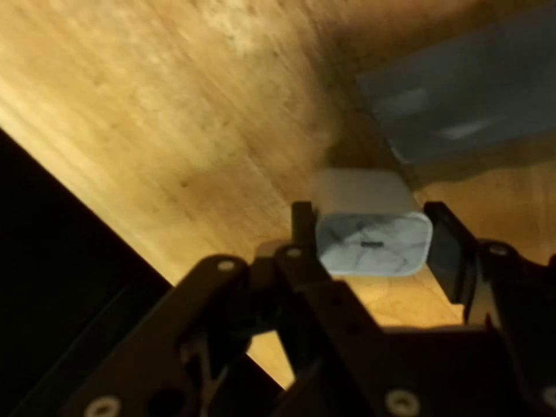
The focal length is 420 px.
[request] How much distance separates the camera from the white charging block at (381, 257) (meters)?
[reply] 0.15
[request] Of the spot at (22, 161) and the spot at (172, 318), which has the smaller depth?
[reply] spot at (172, 318)
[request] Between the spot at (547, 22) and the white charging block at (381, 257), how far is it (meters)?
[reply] 0.09
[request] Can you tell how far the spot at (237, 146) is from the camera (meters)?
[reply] 0.21
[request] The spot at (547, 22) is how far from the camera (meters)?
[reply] 0.13
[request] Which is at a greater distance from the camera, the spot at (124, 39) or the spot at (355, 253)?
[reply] spot at (124, 39)
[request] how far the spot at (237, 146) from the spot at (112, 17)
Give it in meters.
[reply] 0.08
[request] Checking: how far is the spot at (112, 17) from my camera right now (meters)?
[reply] 0.18
